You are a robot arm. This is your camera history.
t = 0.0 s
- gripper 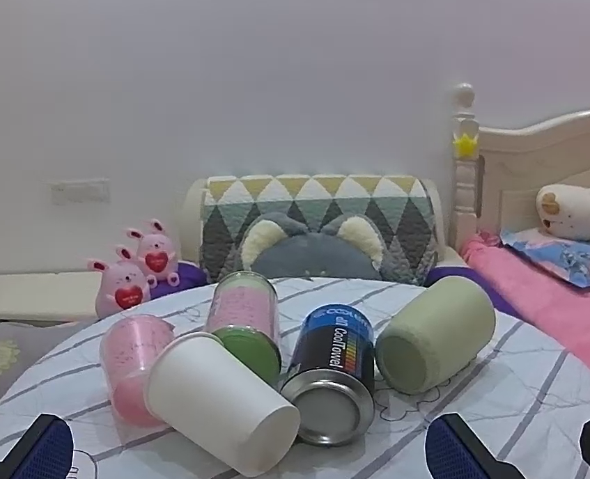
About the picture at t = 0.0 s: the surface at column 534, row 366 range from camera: 348 millimeters
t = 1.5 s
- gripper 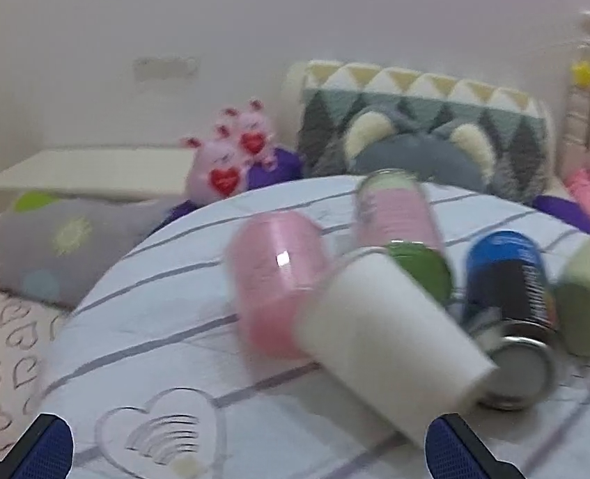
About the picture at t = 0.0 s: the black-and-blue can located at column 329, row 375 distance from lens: 256 millimeters
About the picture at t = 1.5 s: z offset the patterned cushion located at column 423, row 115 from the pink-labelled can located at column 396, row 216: 748 millimeters
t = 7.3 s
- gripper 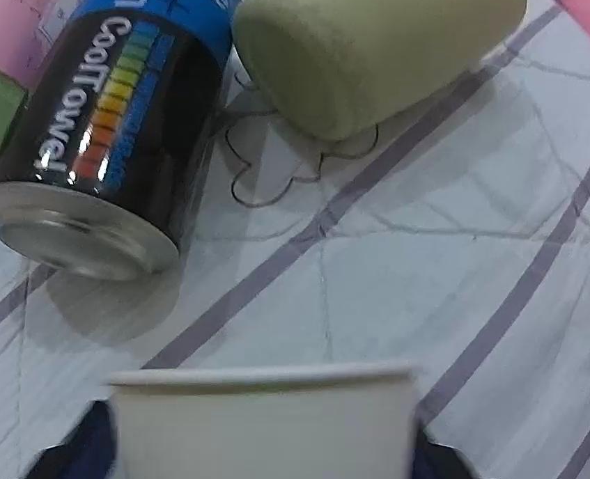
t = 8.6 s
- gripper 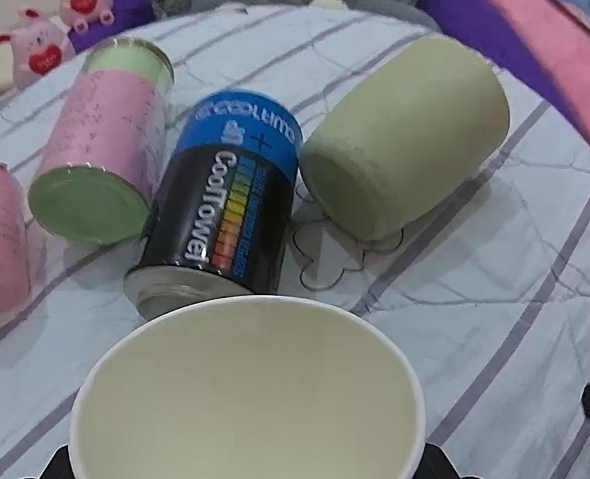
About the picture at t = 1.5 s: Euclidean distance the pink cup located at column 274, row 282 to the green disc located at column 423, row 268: 91 millimeters
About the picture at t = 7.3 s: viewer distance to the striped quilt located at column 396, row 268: 140 millimeters
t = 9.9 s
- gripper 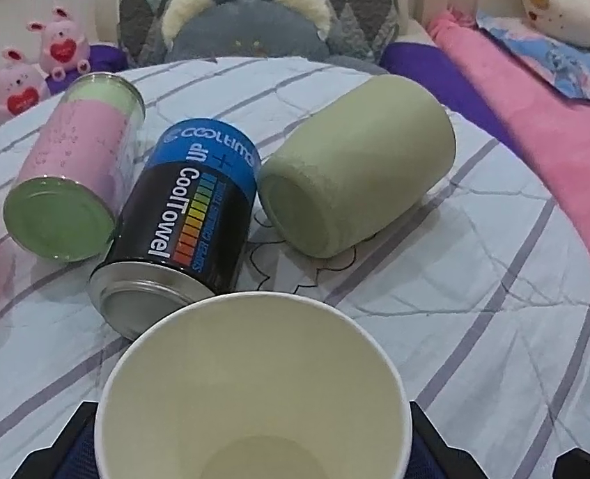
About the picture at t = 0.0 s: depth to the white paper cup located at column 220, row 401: 235 millimeters
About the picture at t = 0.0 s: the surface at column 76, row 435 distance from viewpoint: 258 millimeters
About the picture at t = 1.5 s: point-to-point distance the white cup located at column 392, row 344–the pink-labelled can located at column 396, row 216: 115 millimeters
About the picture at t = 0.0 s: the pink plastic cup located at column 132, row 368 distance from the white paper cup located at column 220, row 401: 77 millimeters
